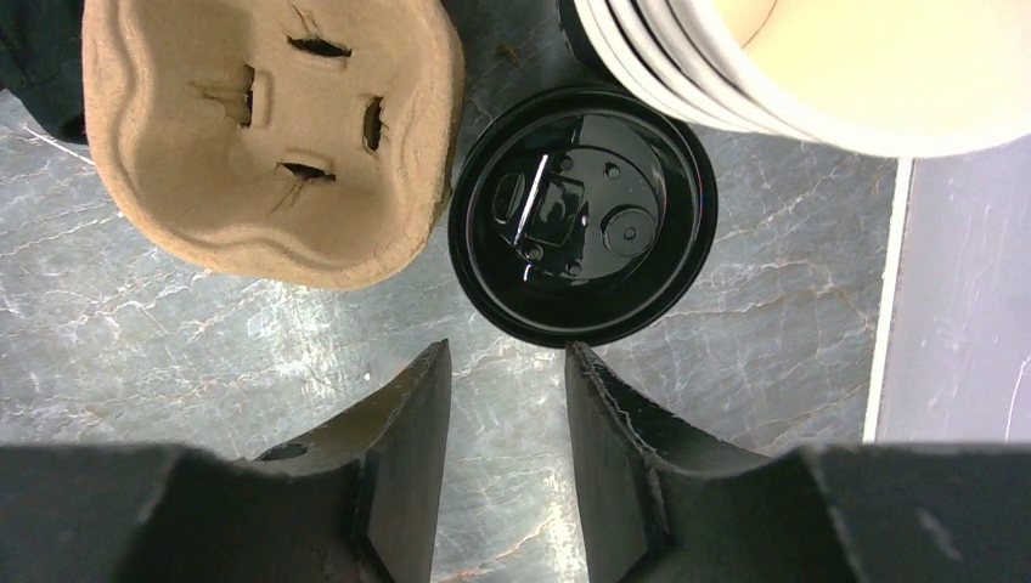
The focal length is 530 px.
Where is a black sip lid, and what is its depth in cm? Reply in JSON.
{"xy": [581, 230], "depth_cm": 18.9}
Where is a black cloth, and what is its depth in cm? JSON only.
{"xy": [48, 96], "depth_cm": 19.4}
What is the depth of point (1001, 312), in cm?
26.6
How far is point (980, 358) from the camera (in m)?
0.282
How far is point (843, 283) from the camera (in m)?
0.279
